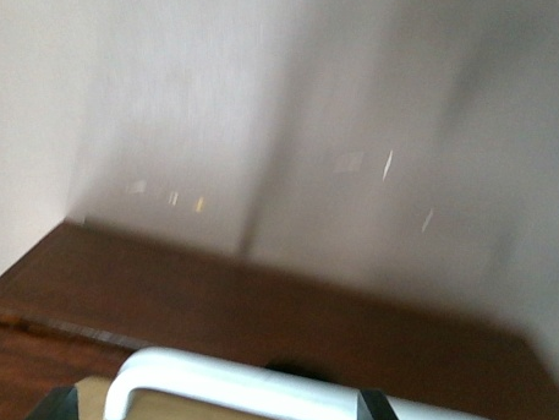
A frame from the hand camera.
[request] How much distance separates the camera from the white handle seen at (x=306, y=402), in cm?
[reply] 17.9cm
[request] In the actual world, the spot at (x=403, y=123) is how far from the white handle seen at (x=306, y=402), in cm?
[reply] 18.3cm
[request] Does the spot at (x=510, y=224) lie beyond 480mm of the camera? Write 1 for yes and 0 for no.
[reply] 0
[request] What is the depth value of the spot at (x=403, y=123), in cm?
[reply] 29.5cm
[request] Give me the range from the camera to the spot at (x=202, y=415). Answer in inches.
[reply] 7.8in
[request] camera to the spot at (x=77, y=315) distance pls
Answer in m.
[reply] 0.234m
